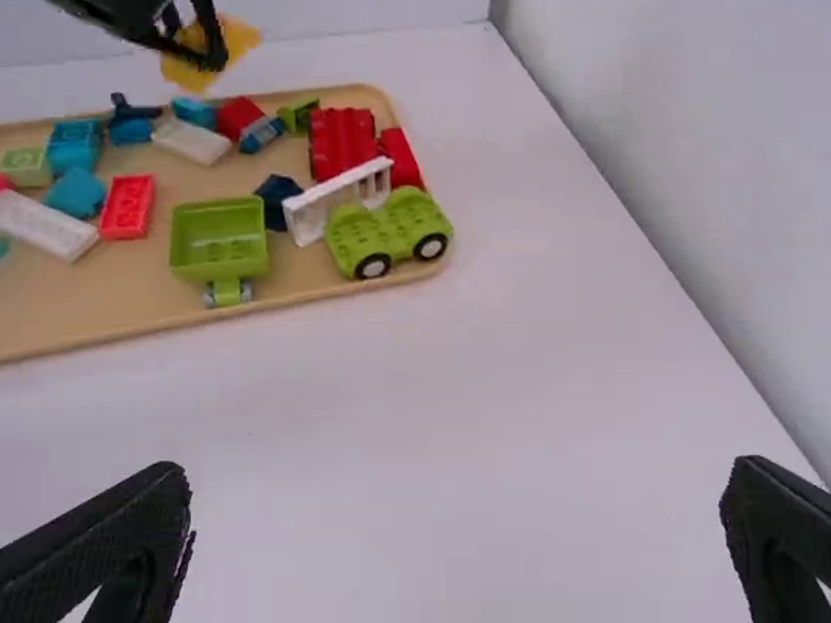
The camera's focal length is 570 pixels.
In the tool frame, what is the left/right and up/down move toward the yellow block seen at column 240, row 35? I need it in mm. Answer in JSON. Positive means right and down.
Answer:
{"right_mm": -147, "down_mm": -60}
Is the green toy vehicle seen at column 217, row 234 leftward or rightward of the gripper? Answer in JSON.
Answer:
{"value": "left"}
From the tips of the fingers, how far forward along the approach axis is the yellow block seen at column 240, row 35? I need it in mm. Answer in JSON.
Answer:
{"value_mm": 337}
